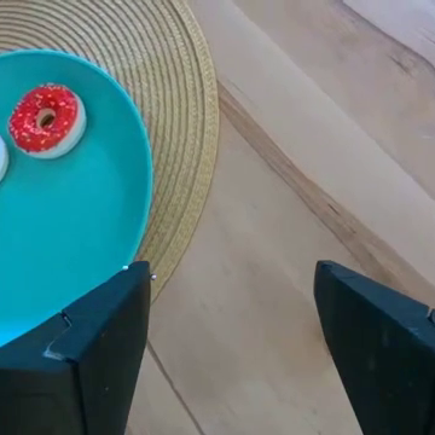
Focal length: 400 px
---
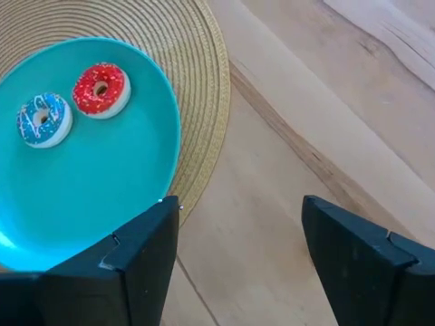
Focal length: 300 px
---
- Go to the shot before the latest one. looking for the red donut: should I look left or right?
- left
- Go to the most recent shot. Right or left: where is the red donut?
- left
